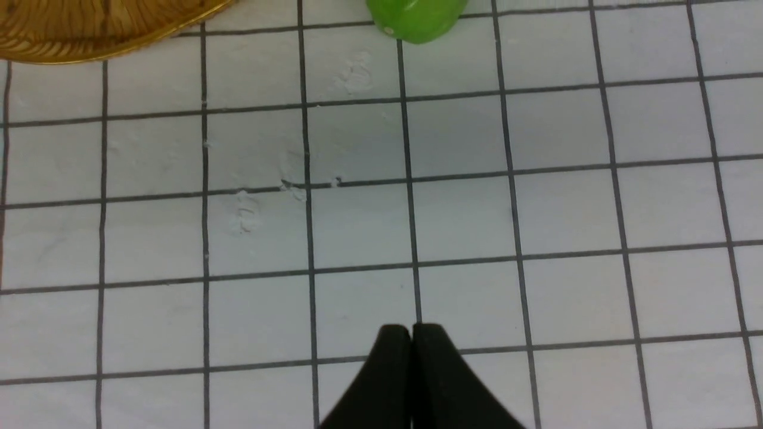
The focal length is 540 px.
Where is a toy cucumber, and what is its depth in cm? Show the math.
Position in the image: (414, 19)
Endpoints: (374, 22), (456, 22)
Span in the image = 456 − 374 = 82 px
Physical span ≈ 3.8 cm
Depth = focal length × physical span ÷ span in the image = 540 × 3.8 ÷ 82 = 25.0 cm
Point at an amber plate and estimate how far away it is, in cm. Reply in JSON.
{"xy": [56, 31], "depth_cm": 26.5}
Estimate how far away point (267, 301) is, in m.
0.251
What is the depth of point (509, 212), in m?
0.256
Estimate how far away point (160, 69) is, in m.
0.267
